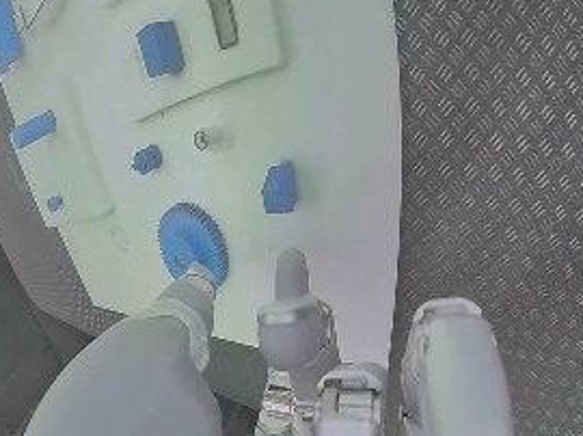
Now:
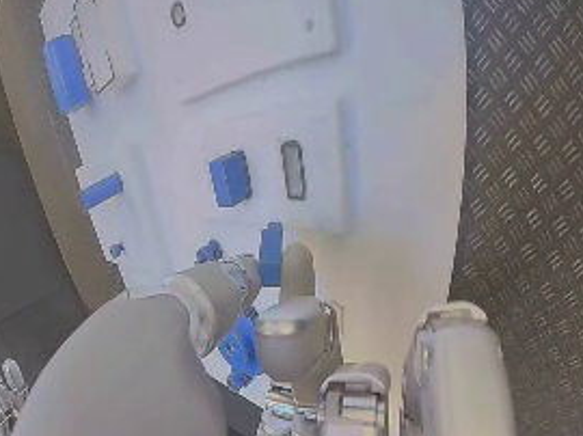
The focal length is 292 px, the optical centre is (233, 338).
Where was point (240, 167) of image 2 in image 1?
[171, 37]
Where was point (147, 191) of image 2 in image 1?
[81, 119]
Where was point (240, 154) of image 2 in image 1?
[170, 24]
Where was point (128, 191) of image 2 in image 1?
[62, 128]
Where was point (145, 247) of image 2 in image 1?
[84, 191]
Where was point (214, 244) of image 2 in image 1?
[153, 149]
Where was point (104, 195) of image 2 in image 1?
[35, 134]
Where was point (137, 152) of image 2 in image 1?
[69, 81]
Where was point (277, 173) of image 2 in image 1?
[207, 29]
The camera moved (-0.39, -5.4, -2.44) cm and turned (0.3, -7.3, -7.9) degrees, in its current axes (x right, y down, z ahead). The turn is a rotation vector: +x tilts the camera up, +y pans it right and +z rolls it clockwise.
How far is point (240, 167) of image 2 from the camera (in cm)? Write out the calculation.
Match in image 1: (171, 37)
Lens distortion: too large to triangulate
Depth ~ 14.6 cm
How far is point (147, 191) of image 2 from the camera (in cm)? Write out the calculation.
Match in image 1: (81, 119)
Lens distortion: too large to triangulate
Depth ~ 23.1 cm
